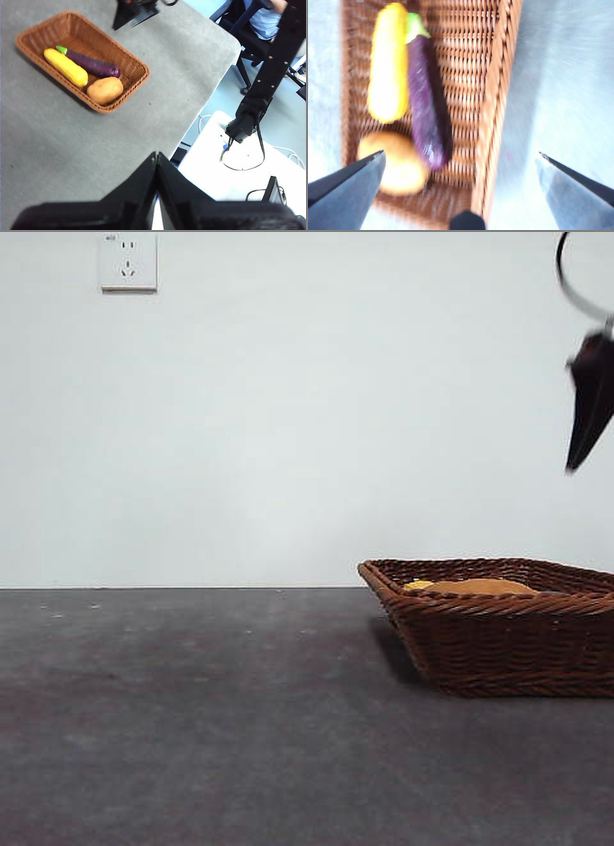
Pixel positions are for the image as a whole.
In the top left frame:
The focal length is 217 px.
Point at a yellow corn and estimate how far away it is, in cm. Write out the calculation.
Location: (65, 66)
Endpoints: (44, 50), (87, 83)
Apparent span = √((87 − 44)² + (83 − 50)²) = 54 px
Real span ≈ 13.5 cm
Depth = focal length × real span / apparent span = 217 × 13.5 / 54 = 54.2 cm
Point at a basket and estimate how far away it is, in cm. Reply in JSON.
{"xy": [107, 49], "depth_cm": 60.5}
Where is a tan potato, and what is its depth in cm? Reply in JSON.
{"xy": [104, 90], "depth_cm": 53.3}
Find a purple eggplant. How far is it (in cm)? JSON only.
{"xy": [93, 64], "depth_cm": 57.6}
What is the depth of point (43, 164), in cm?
45.4
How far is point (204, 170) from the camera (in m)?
0.560
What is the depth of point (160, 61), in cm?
69.6
